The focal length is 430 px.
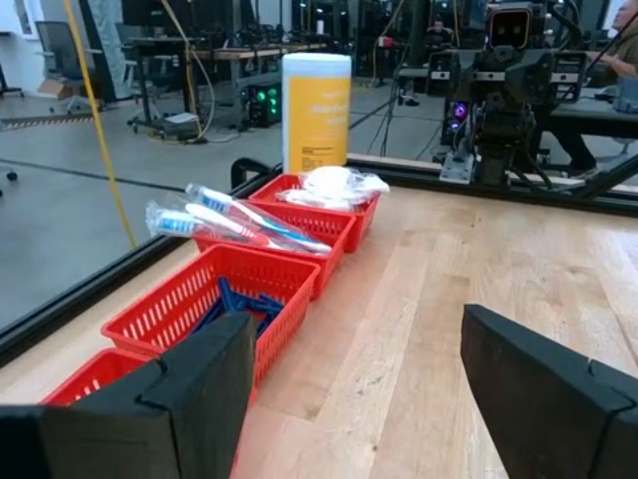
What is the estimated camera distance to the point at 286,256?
409 millimetres

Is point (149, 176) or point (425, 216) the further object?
point (149, 176)

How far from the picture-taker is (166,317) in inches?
14.28

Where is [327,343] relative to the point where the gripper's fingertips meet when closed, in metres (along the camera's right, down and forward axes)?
(-0.002, 0.072, 0.270)

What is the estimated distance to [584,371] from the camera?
0.07 metres

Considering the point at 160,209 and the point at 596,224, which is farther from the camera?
the point at 596,224

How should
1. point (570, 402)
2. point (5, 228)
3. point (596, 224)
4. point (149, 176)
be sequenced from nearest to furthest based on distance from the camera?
point (570, 402)
point (596, 224)
point (5, 228)
point (149, 176)

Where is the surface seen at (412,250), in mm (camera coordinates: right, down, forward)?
(117, 14, 540)

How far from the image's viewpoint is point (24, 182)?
3238mm

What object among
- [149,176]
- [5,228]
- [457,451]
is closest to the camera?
[457,451]

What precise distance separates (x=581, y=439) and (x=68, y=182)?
377.6 centimetres

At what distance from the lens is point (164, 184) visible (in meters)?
3.28

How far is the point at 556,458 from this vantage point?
0.229 ft

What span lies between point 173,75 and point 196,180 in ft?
6.55

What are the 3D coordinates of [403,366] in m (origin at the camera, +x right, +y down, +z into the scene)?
(0.070, 0.105, 0.355)

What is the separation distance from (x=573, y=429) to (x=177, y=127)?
15.625ft

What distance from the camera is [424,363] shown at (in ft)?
1.18

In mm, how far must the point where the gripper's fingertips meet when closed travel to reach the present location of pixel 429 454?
220

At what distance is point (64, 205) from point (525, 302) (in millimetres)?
3104

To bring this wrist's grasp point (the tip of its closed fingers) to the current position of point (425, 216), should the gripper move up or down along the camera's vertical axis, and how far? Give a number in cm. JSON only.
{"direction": "up", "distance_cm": 5.4}

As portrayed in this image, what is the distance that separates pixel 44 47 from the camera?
514.2 centimetres

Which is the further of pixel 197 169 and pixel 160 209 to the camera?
pixel 197 169

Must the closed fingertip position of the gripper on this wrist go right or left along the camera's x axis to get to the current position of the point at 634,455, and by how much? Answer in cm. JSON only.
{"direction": "right", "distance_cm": 3.1}

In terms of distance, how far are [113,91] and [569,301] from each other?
19.872 feet

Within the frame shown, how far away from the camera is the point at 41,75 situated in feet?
17.87

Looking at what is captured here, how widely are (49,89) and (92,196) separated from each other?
137.04 inches

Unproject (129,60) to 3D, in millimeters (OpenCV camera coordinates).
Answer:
(-2109, -1991, 4768)
